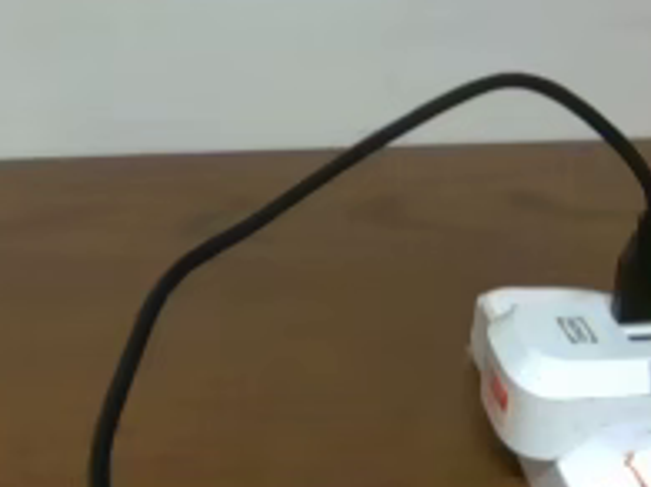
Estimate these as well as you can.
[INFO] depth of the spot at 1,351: 42.9 cm
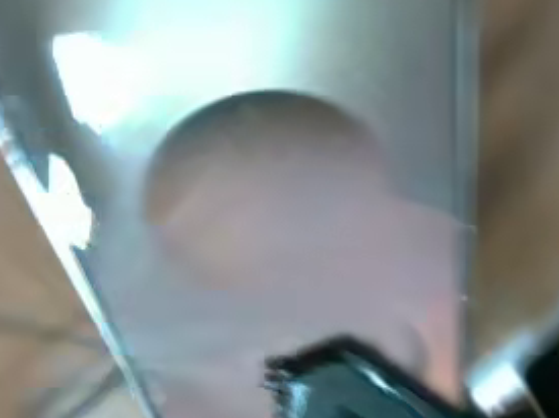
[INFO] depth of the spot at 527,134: 39.1 cm
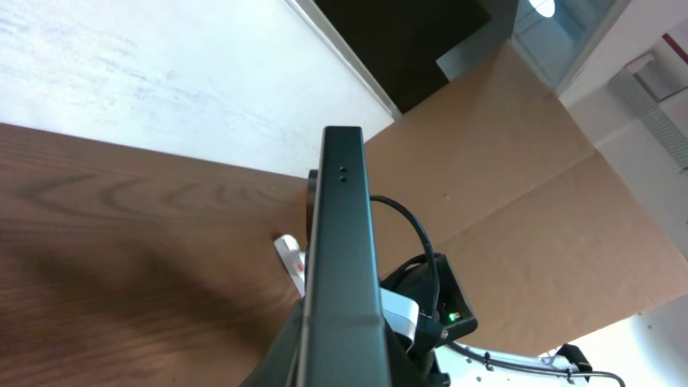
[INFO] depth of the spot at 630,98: 293.1 cm
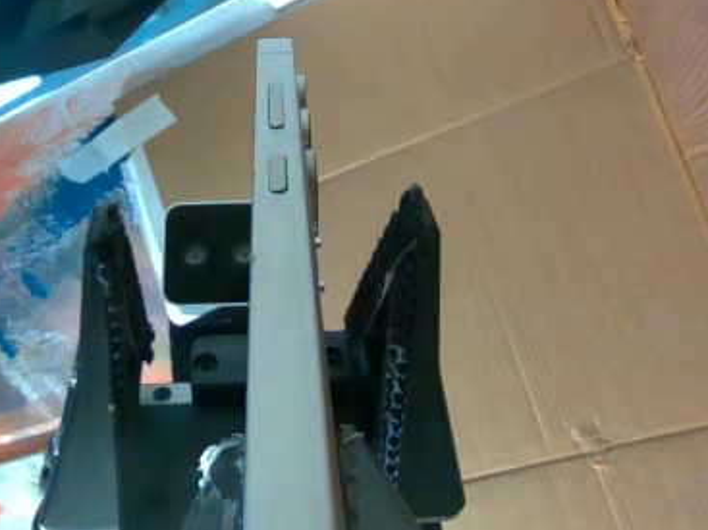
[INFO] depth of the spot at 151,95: 80.0 cm
